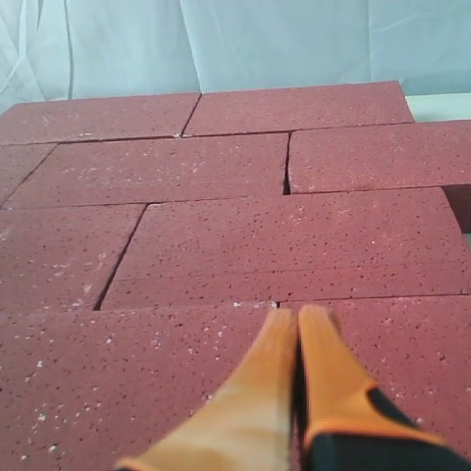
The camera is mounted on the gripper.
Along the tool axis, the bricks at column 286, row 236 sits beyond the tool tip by twenty-two centimetres.
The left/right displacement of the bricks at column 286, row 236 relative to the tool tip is one centimetre left.
